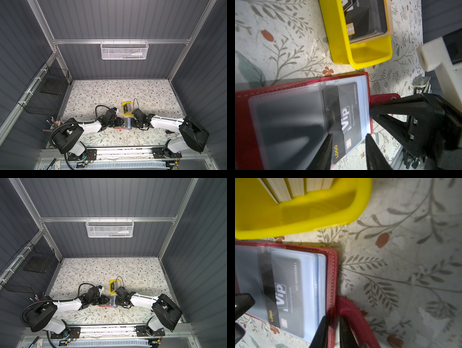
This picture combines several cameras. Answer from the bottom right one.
Query: I need to center on the strap at pixel column 355, row 316. Shift left or right?
(1) right (2) left
Result: (1) right
Query: In the wrist camera image, what side-to-side and up-down translation aligns the tool tip with the red cover at pixel column 332, row 273?
(1) 0.1 cm to the left; 4.3 cm up (2) 0.1 cm to the left; 4.3 cm down
Result: (1) 0.1 cm to the left; 4.3 cm up
Query: Along the line the hand is pointing, how far ahead of the fingertips does the red cover at pixel column 332, row 273 lie?
Result: 1.2 cm
Query: The strap at pixel column 355, row 316 - up or down from the gripper axis in the wrist image?
(1) up (2) down
Result: (1) up
